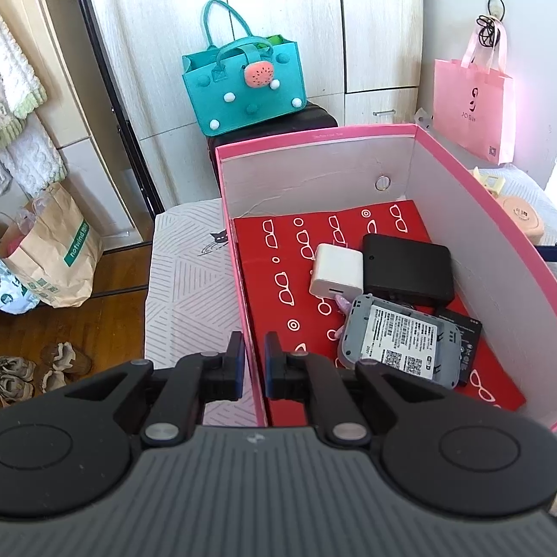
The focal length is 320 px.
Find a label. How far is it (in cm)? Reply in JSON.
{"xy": [398, 338], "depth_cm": 21.5}
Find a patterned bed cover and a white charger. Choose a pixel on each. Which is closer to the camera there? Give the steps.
Patterned bed cover: pixel (185, 279), depth ≈ 30.7 cm
White charger: pixel (336, 271), depth ≈ 25.0 cm
Compare the depths: 25.0 < 30.7
Closer to the camera: white charger
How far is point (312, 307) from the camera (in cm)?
25.3
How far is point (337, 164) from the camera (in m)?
0.293
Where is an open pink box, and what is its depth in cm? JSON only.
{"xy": [316, 135], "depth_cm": 27.0}
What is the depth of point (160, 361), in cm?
25.2
